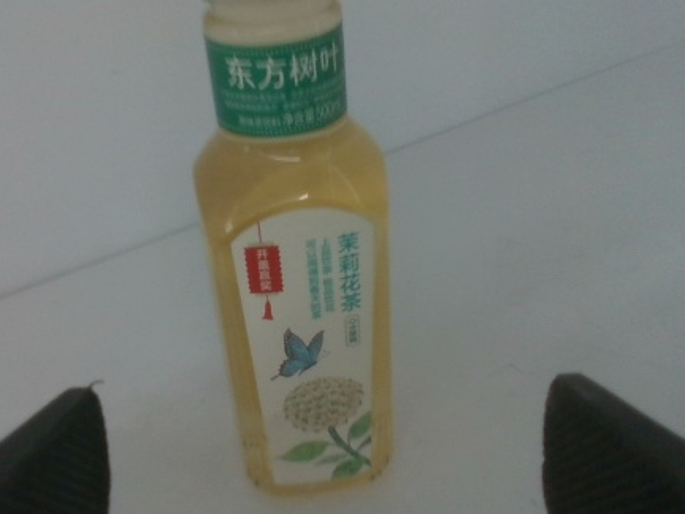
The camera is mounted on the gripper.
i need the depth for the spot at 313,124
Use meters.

Approx. 0.201 m

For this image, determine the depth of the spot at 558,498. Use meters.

Approx. 0.114 m

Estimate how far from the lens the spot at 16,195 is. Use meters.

Approx. 0.395 m

